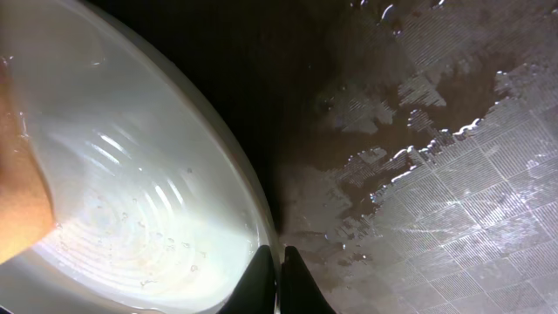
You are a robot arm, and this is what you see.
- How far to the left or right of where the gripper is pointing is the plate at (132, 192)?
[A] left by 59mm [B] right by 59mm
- A
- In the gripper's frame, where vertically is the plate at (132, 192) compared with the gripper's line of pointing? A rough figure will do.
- up by 10mm
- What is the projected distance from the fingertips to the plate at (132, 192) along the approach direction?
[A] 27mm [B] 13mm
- A
